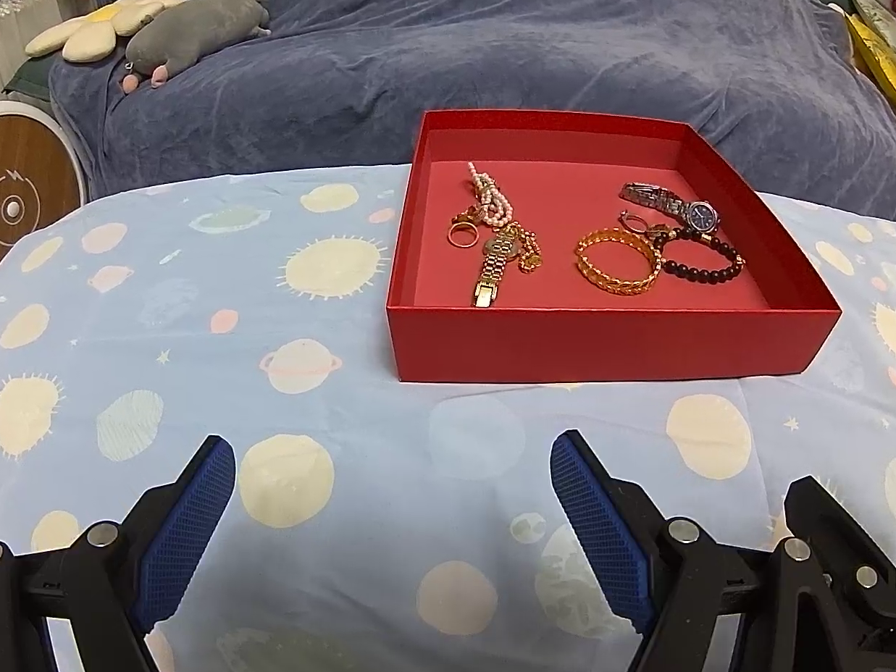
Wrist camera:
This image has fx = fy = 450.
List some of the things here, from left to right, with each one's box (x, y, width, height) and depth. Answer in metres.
1. red box: [387, 110, 454, 273]; 0.343 m
2. pearl bracelet: [468, 162, 45, 67]; 0.310 m
3. gold wristwatch: [473, 222, 69, 86]; 0.274 m
4. amber bracelet: [576, 227, 87, 68]; 0.252 m
5. silver wristwatch: [620, 182, 100, 52]; 0.268 m
6. black bead bracelet: [655, 227, 90, 58]; 0.236 m

